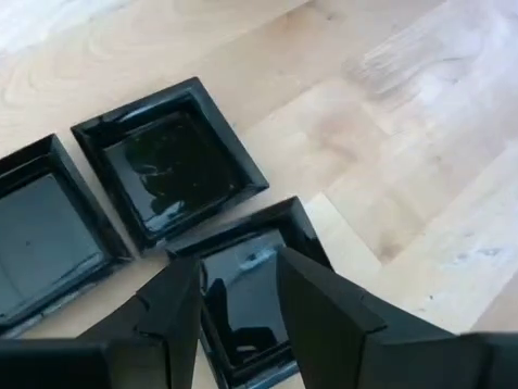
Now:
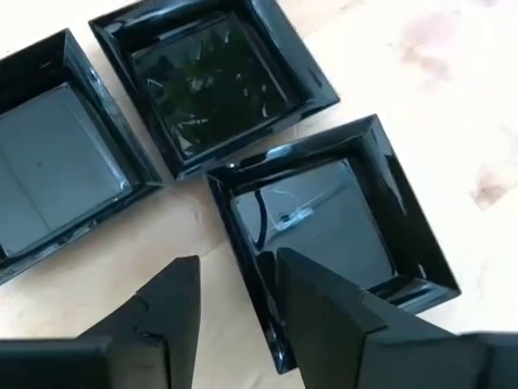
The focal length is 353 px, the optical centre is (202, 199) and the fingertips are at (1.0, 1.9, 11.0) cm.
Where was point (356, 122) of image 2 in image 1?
[283, 201]
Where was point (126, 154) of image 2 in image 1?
[100, 233]
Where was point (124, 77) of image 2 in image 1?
[97, 168]
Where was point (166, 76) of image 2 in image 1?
[133, 165]
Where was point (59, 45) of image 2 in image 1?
[46, 145]
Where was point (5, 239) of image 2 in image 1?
out of view
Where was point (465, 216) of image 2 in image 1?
[372, 270]
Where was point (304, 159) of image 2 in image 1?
[246, 230]
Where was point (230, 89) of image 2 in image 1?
[186, 175]
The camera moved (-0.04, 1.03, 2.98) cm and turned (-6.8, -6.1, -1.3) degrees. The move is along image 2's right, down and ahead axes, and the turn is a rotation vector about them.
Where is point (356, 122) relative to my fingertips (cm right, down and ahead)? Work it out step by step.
In image 1: (283, 201)
Lens distortion: small
With the camera's turn undone = (283, 201) rotated by (6.8, 6.1, 1.3) degrees = (325, 161)
Parallax in y = 161 - 122 = 39 px
Pixels from centre = 161 - 199 = -38 px
Depth = (focal length × move down - pixels from centre × move ahead) / parallax = (353 × 1.03 - (-38) × 2.98) / 39 = (363.59 - (-113.24)) / 39 = 476.83 / 39 = 12.2 cm
Right of the camera = (x - centre x) × depth / focal length = (356 - 202) × 12.2 / 353 = 5.3 cm
Down from the camera = (y - centre y) × depth / focal length = (122 - 199) × 12.2 / 353 = -2.7 cm
Offset = (right, down, depth) - fingertips = (5.3, -2.7, 12.2) - (1.0, 1.9, 11.0) = (4.3, -4.6, 1.2) cm
Would the fingertips close on that exact spot? no
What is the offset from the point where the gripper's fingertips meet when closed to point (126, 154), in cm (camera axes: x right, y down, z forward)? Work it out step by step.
In image 1: (100, 233)
Lens distortion: small
With the camera's turn undone = (100, 233) rotated by (6.8, 6.1, 1.3) degrees = (140, 189)
Parallax in y = 189 - 154 = 35 px
Pixels from centre = 189 - 199 = -10 px
Depth = (focal length × move down - pixels from centre × move ahead) / parallax = (353 × 1.03 - (-10) × 2.98) / 35 = (363.59 - (-29.8)) / 35 = 393.39 / 35 = 11.2 cm
Right of the camera = (x - centre x) × depth / focal length = (126 - 202) × 11.2 / 353 = -2.4 cm
Down from the camera = (y - centre y) × depth / focal length = (154 - 199) × 11.2 / 353 = -1.4 cm
Offset = (right, down, depth) - fingertips = (-2.4, -1.4, 11.2) - (1.0, 1.9, 11.0) = (-3.4, -3.3, 0.2) cm
Would the fingertips close on that exact spot? no
